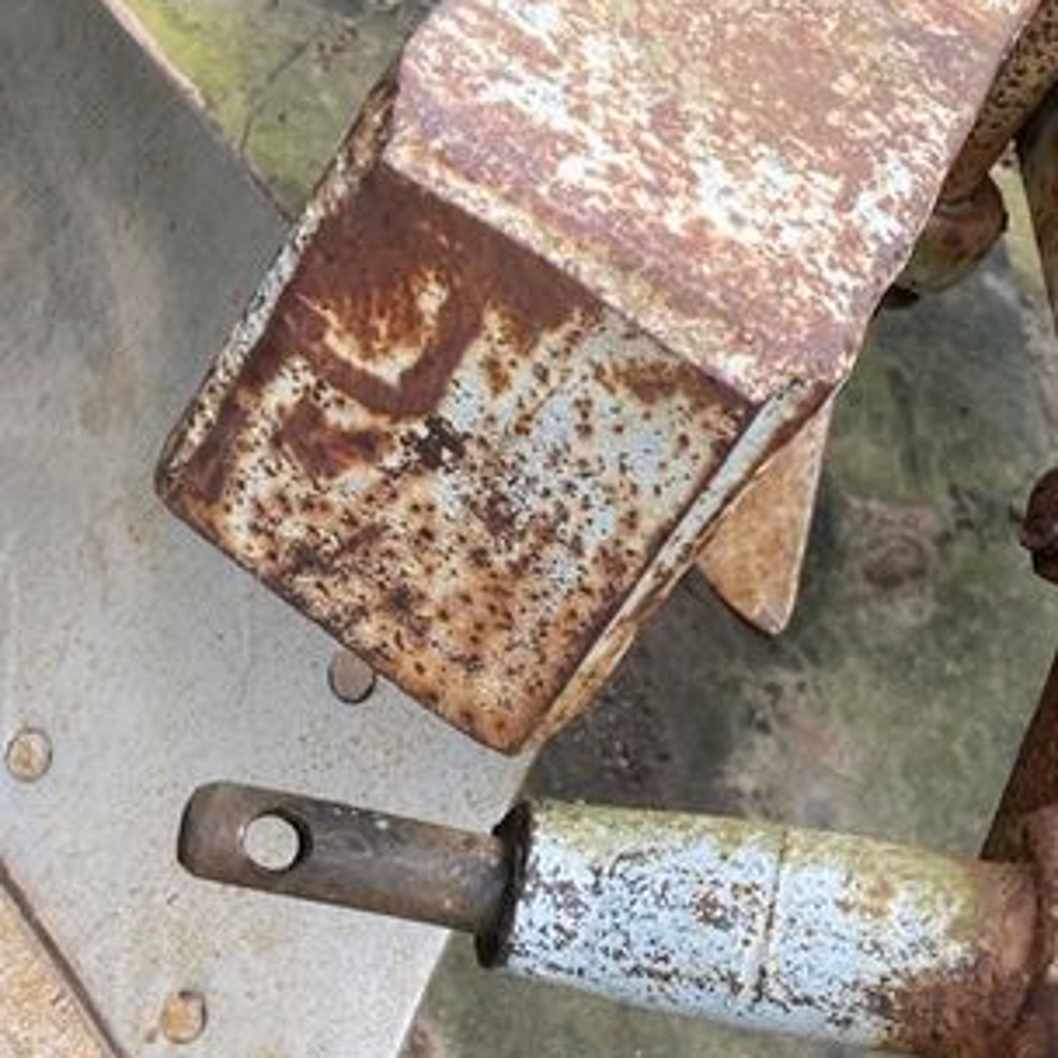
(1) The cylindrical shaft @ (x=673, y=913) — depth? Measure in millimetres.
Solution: about 564 millimetres
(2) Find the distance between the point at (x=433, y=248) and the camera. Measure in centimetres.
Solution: about 45.5 centimetres
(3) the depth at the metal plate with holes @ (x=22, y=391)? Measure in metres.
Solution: about 0.783 metres
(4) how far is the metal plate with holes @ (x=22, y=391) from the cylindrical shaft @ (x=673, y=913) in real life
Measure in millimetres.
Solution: about 288 millimetres
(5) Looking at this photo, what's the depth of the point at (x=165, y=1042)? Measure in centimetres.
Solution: about 74.8 centimetres
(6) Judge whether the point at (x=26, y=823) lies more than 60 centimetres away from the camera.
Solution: yes
